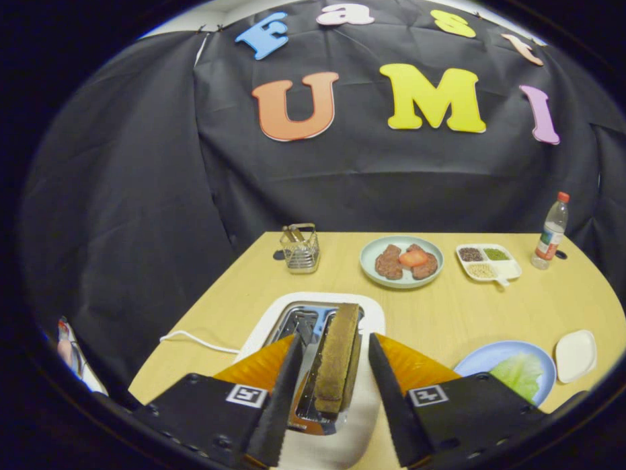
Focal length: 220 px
the divided tray @ <512, 270> rearward offset from the white toaster @ <370, 310> = 16.6 cm
d(pixel <351, 130>, the divided tray @ <512, 270>) = 69.4 cm
estimated 3D distance, the round blue plate @ <485, 357> to pixel <218, 329> = 49.4 cm
